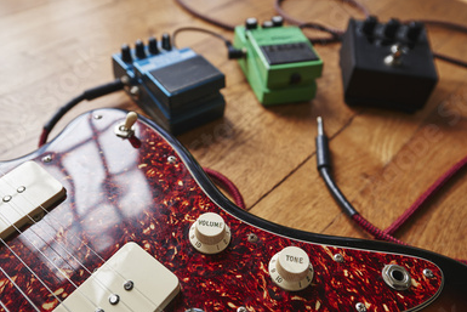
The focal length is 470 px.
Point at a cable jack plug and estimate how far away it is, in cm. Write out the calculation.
Position in the image: (328, 170)
Edge pixels: (318, 117), (349, 216)
Apparent size = √((349 - 318)² + (216 - 117)²) = 104 px
Real size ≈ 9.5 cm
Distance from the camera = focal length × real size / apparent size = 470 × 9.5 / 104 = 42.9 cm
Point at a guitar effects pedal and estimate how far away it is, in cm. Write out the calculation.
Position in the image: (171, 84)
Edge pixels: (119, 52), (222, 114)
Apparent size = √((222 - 119)² + (114 - 52)²) = 120 px
Real size ≈ 11.4 cm
Distance from the camera = focal length × real size / apparent size = 470 × 11.4 / 120 = 44.6 cm
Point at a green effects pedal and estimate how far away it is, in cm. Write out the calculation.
Position in the image: (278, 61)
Edge pixels: (246, 21), (309, 100)
Apparent size = √((309 - 246)² + (100 - 21)²) = 101 px
Real size ≈ 10.3 cm
Distance from the camera = focal length × real size / apparent size = 470 × 10.3 / 101 = 47.9 cm
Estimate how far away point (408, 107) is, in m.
0.487
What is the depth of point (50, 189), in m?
0.342
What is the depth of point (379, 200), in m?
0.411
